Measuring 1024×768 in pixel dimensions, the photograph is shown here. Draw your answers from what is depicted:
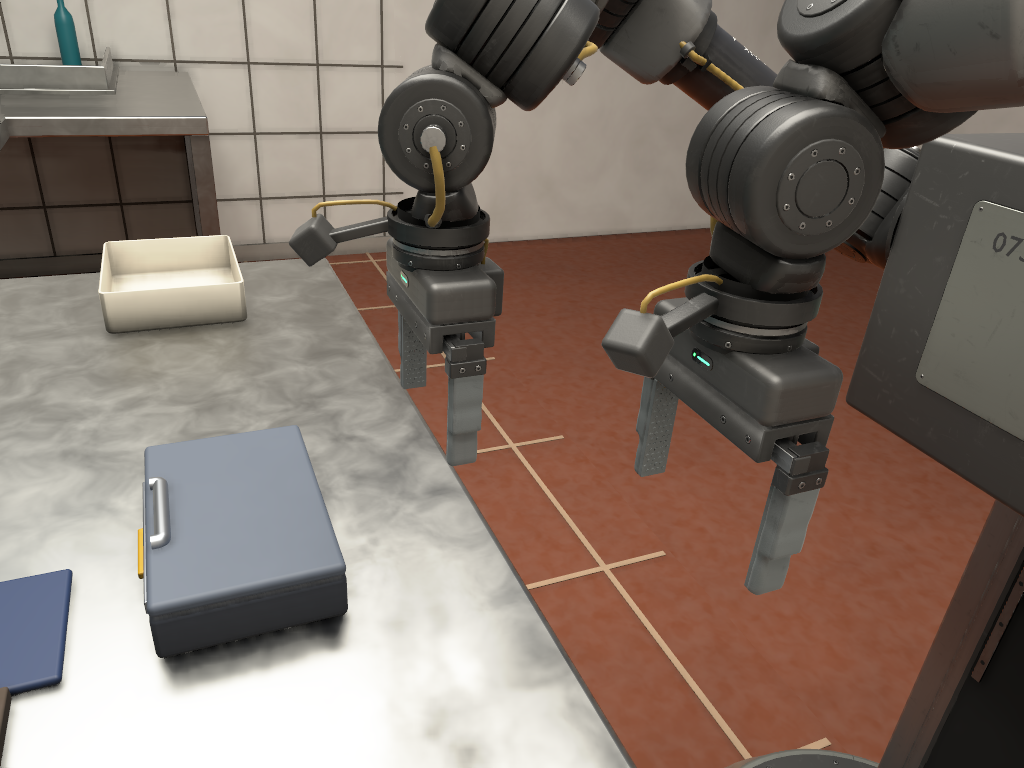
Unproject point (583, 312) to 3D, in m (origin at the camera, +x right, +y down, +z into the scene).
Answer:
(0.321, -0.321, 3.465)

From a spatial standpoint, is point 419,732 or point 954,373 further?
point 954,373

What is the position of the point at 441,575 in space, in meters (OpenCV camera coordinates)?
(-0.060, 0.164, 0.658)

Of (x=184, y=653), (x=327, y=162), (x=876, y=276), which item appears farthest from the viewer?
(x=876, y=276)

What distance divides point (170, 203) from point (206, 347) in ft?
9.442

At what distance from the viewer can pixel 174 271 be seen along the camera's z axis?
1.226 metres

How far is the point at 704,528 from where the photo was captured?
84.00 inches

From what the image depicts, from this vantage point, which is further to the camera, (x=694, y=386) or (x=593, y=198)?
(x=593, y=198)

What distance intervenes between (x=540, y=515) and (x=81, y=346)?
4.507 ft

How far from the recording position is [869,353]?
74.9 centimetres

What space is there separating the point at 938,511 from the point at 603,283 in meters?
1.944

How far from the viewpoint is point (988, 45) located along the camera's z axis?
11.69 inches

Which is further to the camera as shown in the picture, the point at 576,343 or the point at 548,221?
the point at 548,221

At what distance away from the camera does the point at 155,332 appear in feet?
3.412

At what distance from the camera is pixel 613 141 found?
4275mm

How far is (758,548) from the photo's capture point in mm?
419

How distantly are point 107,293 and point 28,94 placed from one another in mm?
2106

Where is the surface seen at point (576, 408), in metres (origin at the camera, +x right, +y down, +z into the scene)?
(0.225, 0.085, 2.685)

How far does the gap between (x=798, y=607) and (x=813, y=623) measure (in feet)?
0.180

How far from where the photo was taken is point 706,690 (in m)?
1.641

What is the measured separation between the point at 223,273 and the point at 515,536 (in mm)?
1105

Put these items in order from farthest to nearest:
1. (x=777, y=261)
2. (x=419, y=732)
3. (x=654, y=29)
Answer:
(x=654, y=29)
(x=419, y=732)
(x=777, y=261)

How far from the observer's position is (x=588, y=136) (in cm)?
420.2
